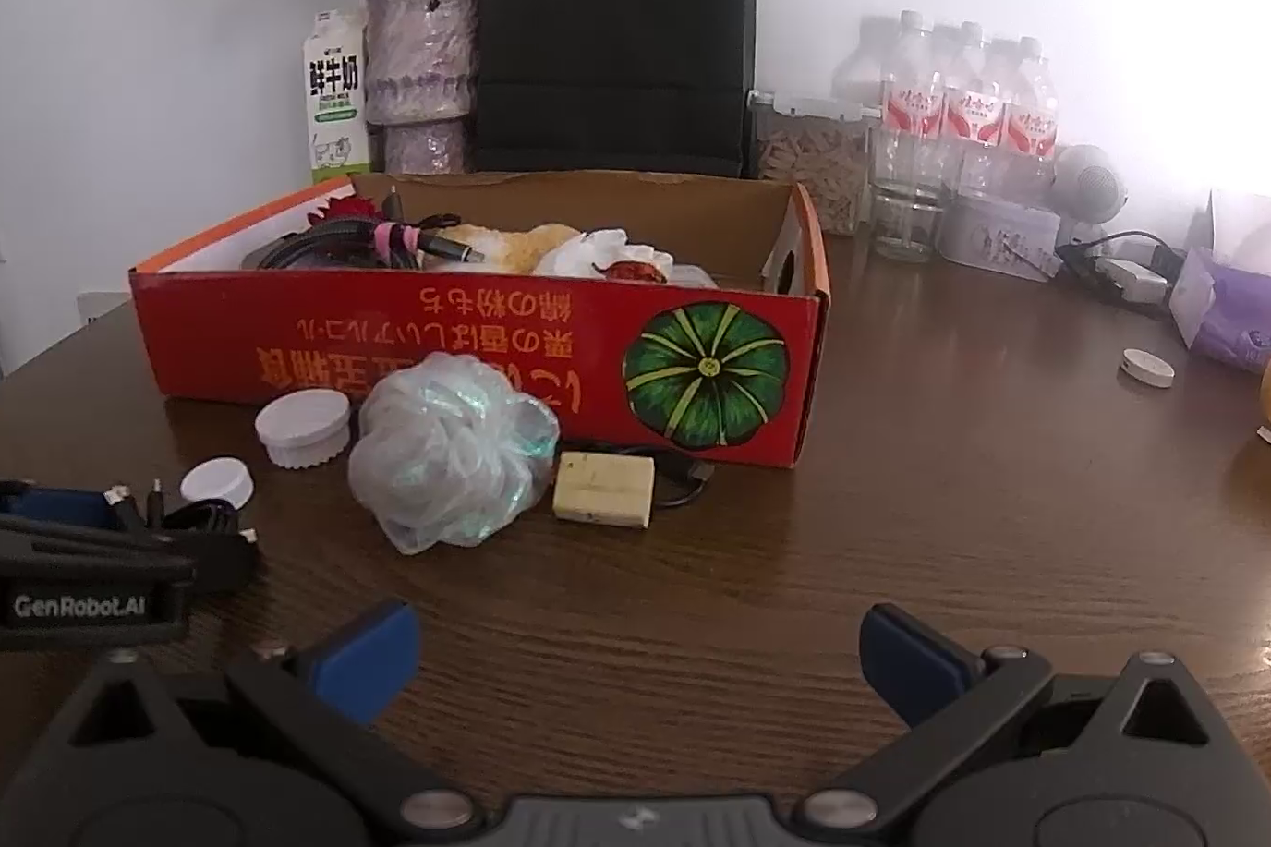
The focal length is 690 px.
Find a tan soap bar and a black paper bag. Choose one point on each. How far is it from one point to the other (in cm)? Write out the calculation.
Tan soap bar: pixel (605, 488), depth ~ 22.8 cm
Black paper bag: pixel (617, 29), depth ~ 54.0 cm
Difference in the image plane ~ 39.1 cm
Depth difference = 54.0 - 22.8 = 31.2 cm
Total distance = sqrt(difference in the image plane**2 + depth difference**2) = sqrt(39.1**2 + 31.2**2) = 50.0 cm
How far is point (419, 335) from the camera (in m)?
0.26
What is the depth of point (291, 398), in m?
0.27
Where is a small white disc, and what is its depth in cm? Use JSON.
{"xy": [1145, 368], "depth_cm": 36.0}
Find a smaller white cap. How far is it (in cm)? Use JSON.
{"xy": [220, 483], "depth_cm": 22.8}
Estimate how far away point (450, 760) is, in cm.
15.4
